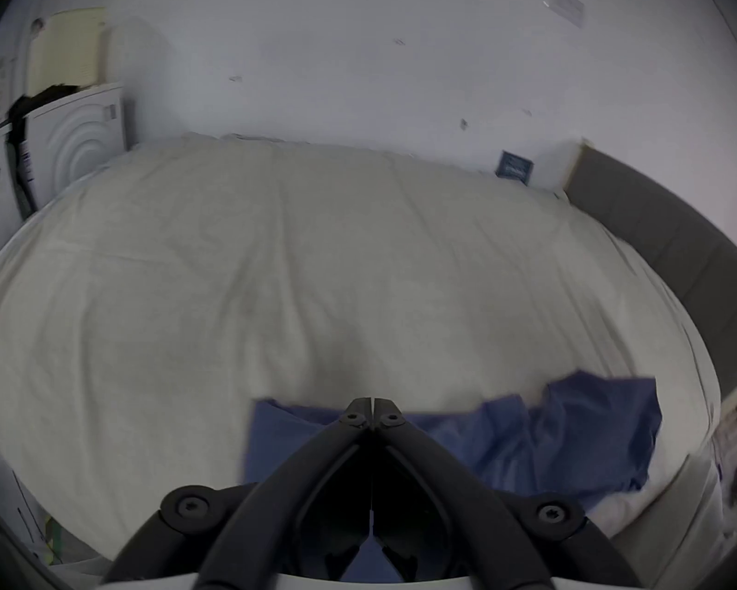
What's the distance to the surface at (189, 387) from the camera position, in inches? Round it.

Approximately 7 in.

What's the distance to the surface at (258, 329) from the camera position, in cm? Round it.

Looks like 24 cm.

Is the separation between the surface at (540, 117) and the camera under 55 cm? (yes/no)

no

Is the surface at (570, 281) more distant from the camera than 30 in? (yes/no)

no

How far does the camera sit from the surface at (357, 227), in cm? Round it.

It's 40 cm away.

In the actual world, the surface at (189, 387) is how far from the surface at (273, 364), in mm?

Somewhere around 79 mm.

